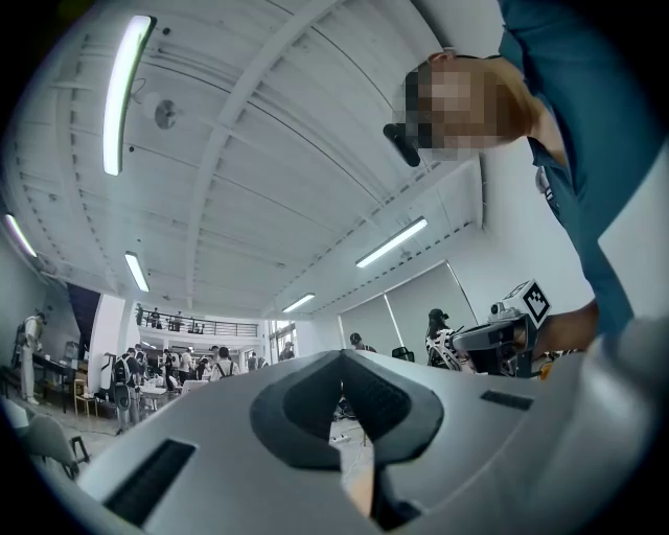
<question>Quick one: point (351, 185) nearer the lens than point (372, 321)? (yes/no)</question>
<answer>Yes</answer>
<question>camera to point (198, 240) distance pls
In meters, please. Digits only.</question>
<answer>1.70</answer>
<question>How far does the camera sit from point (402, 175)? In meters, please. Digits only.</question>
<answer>1.57</answer>
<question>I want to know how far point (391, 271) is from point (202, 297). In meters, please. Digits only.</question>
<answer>4.63</answer>
